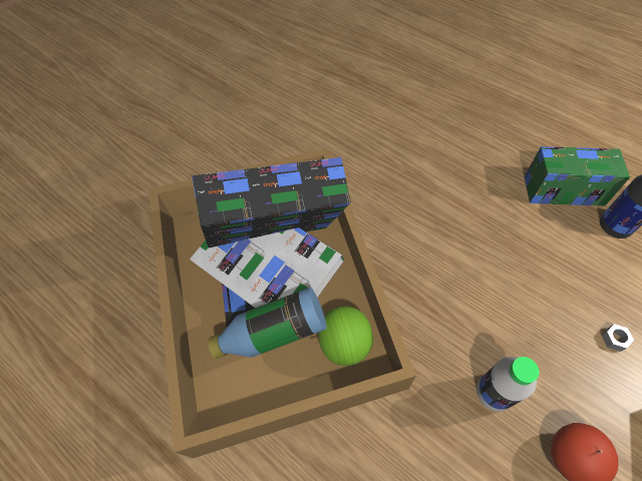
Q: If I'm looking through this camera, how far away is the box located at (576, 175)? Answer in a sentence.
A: In camera coordinates, the box located at (576, 175) has a depth of 68.8 centimeters.
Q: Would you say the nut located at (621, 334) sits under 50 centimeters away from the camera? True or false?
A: False.
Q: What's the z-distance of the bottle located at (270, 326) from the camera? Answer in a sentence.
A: The z-distance from the camera to the bottle located at (270, 326) is 54.8 centimeters.
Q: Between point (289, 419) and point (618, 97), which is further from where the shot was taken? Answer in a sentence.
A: Ranking point (618, 97) and point (289, 419) by depth, the farther comes out as point (618, 97).
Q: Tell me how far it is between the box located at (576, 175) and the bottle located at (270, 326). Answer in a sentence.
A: The Euclidean distance from the box located at (576, 175) to the bottle located at (270, 326) measures 53.8 centimeters.
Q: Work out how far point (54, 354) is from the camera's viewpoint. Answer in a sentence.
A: Relative to the camera, point (54, 354) sits at a depth of 66.0 centimeters.
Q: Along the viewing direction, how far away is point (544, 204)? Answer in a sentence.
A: From the lens, point (544, 204) is about 75.7 centimeters away.
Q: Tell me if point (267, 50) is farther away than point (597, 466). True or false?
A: True.
